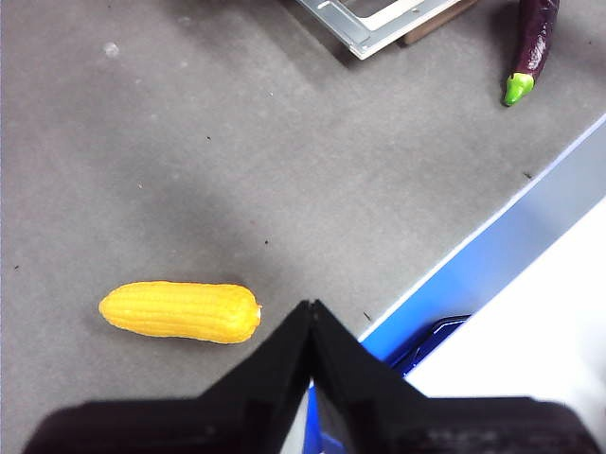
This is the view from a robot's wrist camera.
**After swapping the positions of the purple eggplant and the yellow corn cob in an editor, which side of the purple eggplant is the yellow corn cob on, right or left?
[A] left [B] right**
B

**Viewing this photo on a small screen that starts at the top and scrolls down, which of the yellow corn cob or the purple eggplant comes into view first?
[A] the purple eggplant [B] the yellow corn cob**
A

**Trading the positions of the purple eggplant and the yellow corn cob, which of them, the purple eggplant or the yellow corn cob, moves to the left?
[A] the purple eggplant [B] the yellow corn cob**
A

